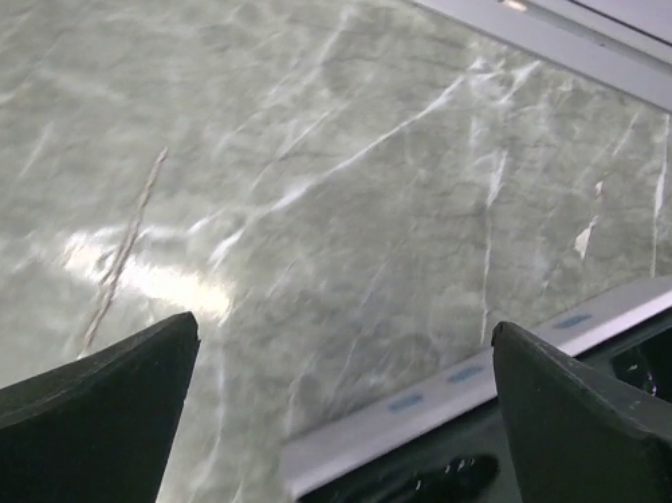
> Depth reading at the point at (366, 386) (cm)? Roughly is fine. Just the number.
26
> Depth reading at the point at (107, 188) (cm)? Roughly is fine. Just the number.
25
> Depth reading at the point at (382, 154) (cm)? Roughly is fine. Just the number.
27
> Depth reading at the point at (523, 82) (cm)? Roughly is fine. Just the number.
28
> Depth reading at the point at (411, 305) (cm)? Roughly is fine. Just the number.
26
> Depth reading at the point at (443, 47) (cm)? Roughly is fine. Just the number.
28
> Distance of the point at (437, 403) from the lens (cm)? Roughly is fine. Just the number.
21
